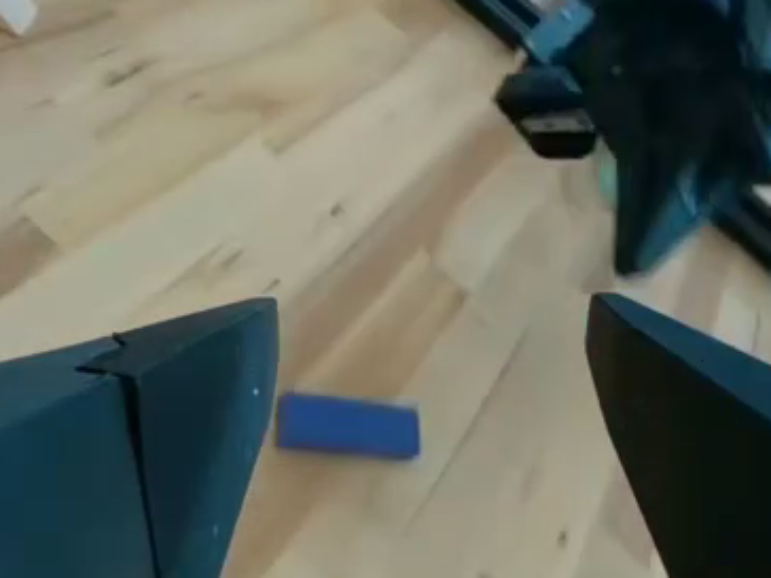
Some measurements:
I'm trying to aim at the blue block at (346, 426) — tell me the sideways and up/down shift. left: 0.9 in, then down: 6.6 in
What's the remaining forward stroke to the blue block at (346, 426)? roughly 7.6 in
